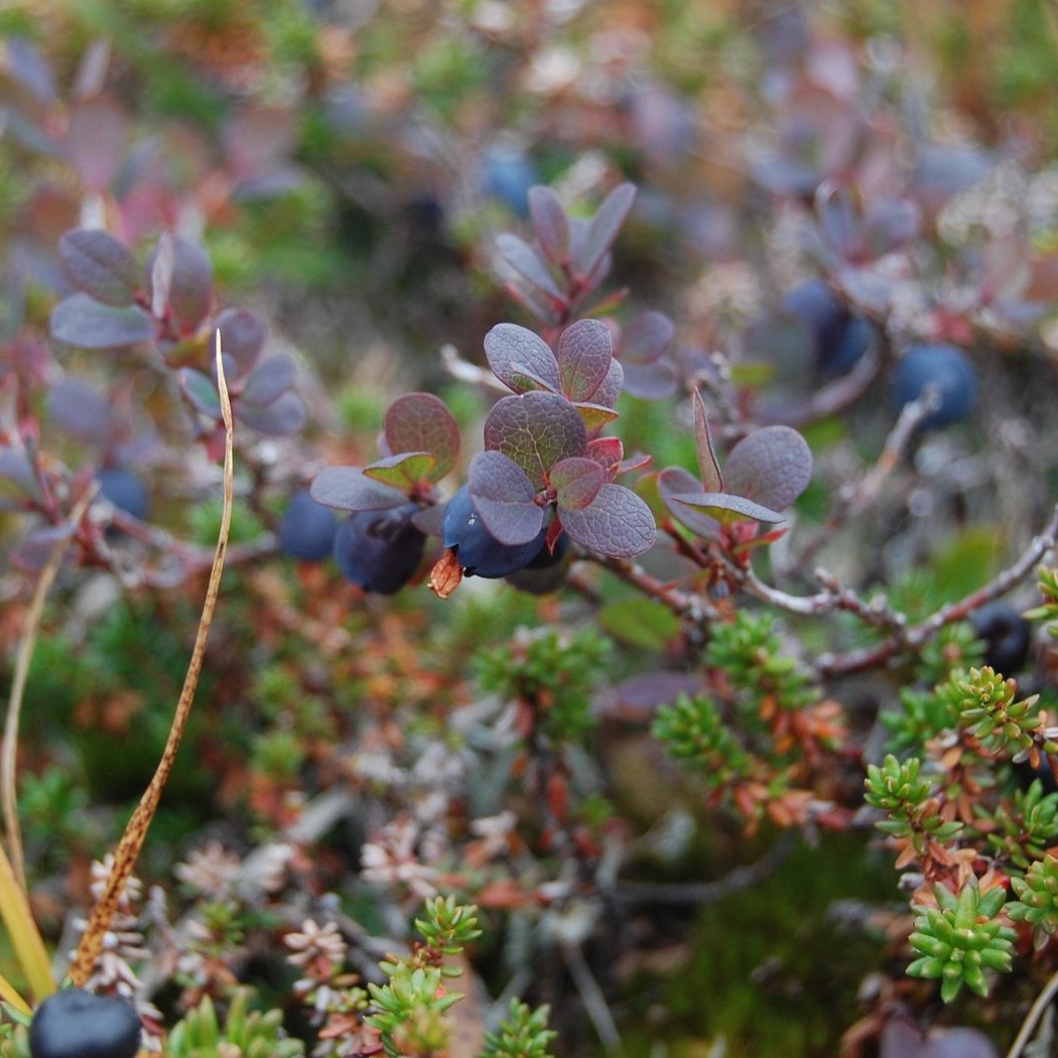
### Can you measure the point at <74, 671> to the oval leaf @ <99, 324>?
about 0.051 metres

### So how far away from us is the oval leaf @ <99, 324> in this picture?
about 0.176 metres

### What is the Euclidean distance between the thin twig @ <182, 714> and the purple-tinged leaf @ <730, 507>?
about 0.054 metres

